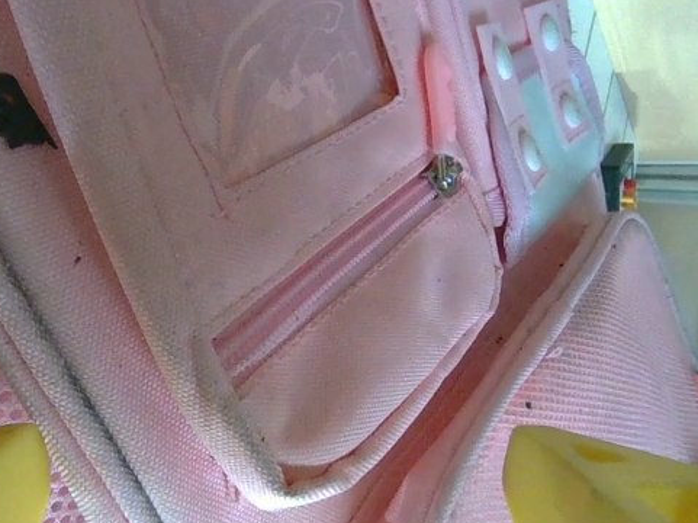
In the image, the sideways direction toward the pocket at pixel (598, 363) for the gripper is right.
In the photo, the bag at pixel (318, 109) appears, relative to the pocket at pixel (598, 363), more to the left.
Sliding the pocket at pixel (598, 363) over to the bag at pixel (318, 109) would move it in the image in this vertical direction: up.
